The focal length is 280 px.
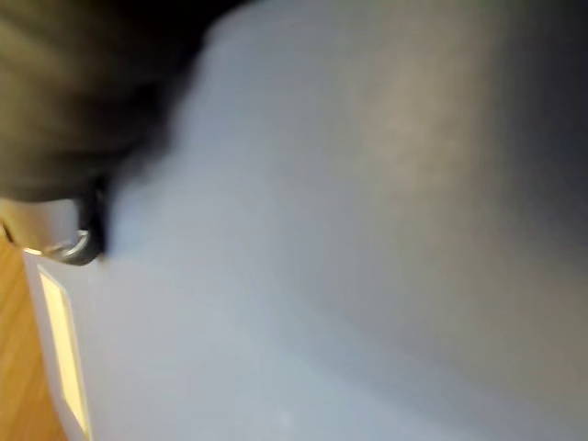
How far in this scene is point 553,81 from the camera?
31 millimetres

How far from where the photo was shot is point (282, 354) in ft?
0.214

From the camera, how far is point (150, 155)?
91mm

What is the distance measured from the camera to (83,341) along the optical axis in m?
0.149

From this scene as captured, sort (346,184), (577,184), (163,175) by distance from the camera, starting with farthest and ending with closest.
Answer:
(163,175), (346,184), (577,184)

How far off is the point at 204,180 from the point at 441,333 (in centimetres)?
7.8

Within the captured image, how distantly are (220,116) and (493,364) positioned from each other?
0.253 ft

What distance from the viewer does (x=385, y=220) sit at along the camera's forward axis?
6.0 centimetres

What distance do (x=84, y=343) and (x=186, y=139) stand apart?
14.0 centimetres

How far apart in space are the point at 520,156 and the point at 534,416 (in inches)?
2.02

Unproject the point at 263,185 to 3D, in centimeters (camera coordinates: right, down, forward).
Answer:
(-0.6, -1.3, 7.7)

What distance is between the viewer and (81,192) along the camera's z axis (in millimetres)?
111

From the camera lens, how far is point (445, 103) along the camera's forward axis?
0.122ft

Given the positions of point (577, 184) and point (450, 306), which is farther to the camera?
point (450, 306)

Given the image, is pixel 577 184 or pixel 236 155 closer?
pixel 577 184

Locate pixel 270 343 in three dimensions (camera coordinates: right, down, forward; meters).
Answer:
(-0.004, 0.027, 0.067)

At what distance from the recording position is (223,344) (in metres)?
0.074
